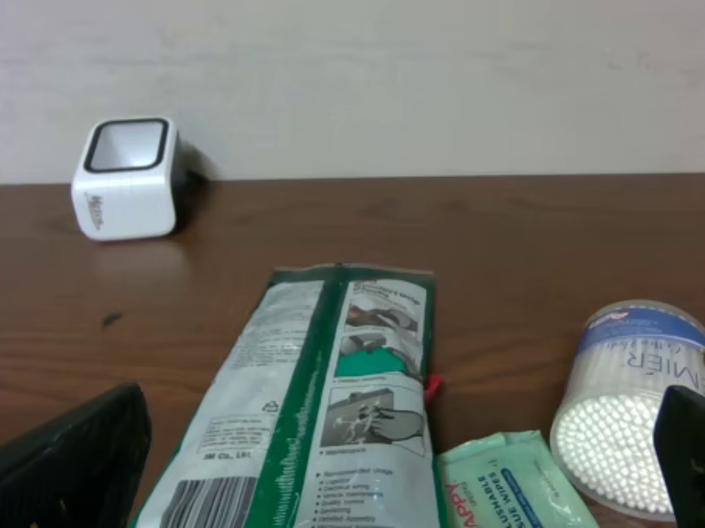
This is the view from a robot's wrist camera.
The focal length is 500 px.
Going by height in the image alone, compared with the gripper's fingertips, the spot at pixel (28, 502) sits lower.
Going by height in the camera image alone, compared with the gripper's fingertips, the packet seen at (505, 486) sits lower.
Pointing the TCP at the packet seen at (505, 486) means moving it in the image down.
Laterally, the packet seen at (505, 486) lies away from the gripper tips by 53 mm right.
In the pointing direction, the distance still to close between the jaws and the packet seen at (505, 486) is 102 mm.
